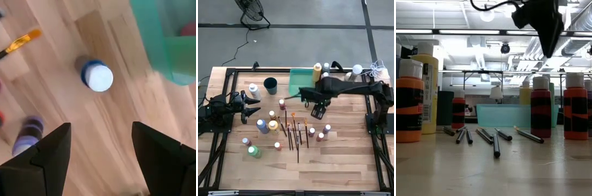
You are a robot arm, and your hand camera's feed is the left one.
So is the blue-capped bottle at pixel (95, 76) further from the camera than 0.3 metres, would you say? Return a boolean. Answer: False
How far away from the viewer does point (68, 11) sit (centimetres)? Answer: Around 24.2 centimetres.
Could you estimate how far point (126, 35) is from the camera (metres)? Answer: Around 0.270 metres.
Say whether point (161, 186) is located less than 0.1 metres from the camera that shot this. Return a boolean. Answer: True
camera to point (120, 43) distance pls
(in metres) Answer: Around 0.272 metres.
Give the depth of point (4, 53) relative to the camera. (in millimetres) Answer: Around 236 millimetres.
